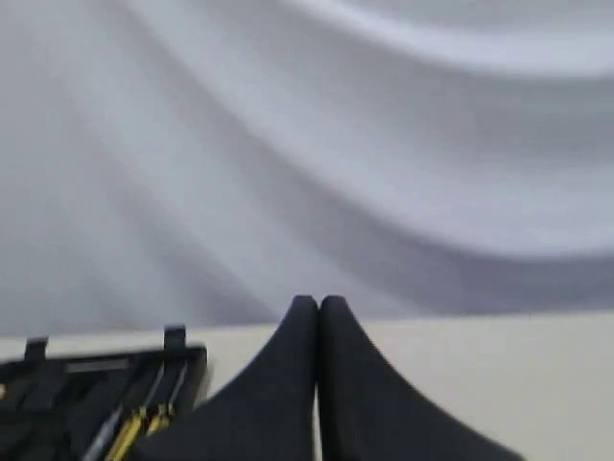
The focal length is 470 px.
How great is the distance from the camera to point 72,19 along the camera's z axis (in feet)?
2.715

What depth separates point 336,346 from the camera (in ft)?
0.293

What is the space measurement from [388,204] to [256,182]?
0.257 m

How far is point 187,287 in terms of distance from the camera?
3.294 feet

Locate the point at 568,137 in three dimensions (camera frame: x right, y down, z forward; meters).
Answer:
(0.466, -0.131, 0.847)

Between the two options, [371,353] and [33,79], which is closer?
[371,353]

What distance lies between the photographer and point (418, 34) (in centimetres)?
80.3

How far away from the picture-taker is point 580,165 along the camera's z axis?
0.861 metres

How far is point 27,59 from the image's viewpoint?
85.3cm

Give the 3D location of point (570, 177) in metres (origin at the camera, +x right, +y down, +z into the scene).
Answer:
(0.481, -0.063, 0.869)

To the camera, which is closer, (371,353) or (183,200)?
(371,353)

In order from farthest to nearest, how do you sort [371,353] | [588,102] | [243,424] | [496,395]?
[588,102] → [496,395] → [371,353] → [243,424]

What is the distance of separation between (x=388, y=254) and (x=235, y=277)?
32.0cm

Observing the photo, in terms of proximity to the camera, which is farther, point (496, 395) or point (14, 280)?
point (14, 280)

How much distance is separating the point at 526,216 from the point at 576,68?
0.270 metres

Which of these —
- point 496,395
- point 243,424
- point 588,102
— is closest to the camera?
point 243,424

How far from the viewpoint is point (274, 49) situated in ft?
2.694

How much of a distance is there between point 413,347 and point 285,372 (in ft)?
1.965

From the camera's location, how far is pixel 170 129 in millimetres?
890

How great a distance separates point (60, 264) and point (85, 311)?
0.115 m

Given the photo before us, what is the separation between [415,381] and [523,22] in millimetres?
603

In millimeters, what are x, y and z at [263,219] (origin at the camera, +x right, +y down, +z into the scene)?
(-85, 15, 945)

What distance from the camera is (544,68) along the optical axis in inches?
31.53
